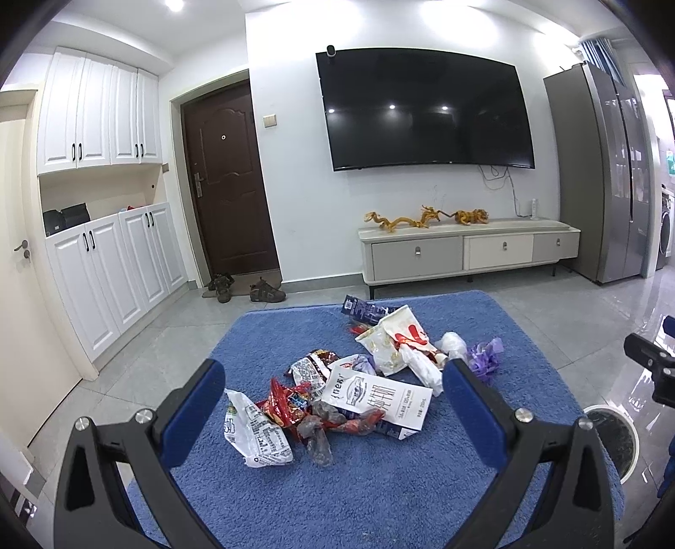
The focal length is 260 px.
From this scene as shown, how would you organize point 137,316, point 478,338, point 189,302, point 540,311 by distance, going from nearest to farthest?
point 478,338, point 540,311, point 137,316, point 189,302

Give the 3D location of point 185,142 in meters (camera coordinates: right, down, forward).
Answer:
(-1.523, -1.451, 2.055)

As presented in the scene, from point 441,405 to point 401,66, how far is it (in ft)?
6.134

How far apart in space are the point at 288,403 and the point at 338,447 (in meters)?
0.082

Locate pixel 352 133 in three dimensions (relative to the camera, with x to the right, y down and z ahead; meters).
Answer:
(0.116, -0.938, 1.422)

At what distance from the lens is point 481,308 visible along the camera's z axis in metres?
0.481

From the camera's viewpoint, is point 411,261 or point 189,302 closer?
point 411,261

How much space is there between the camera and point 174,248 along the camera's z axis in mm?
2184

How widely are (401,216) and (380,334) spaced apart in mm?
1429

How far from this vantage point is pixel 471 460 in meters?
0.202

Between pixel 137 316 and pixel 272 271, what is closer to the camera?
pixel 137 316

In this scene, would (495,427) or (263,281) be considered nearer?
(495,427)

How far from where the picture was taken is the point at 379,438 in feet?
0.858

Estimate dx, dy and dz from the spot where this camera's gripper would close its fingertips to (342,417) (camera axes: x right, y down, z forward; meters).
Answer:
(0.011, 0.119, 0.142)

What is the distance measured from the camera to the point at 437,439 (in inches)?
9.54

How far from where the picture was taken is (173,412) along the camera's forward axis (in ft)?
0.213

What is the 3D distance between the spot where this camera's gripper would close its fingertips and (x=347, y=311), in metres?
0.365

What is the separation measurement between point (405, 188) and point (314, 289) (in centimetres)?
97.0

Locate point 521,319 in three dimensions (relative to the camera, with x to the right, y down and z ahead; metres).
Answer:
(1.022, 0.190, 1.135)

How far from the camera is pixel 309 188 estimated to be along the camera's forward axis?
5.397 feet

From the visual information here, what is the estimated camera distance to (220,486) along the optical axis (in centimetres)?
20.6

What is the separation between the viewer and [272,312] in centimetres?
59.4

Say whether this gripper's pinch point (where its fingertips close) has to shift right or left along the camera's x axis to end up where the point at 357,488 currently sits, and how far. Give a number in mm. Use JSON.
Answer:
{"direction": "right", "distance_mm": 24}

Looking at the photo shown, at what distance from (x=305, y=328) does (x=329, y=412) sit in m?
0.259

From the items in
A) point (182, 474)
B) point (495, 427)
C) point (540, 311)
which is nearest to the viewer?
point (495, 427)

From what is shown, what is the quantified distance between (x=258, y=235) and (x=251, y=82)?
1417 mm

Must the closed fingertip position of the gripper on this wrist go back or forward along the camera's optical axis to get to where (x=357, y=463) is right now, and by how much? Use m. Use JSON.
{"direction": "forward", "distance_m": 0.104}
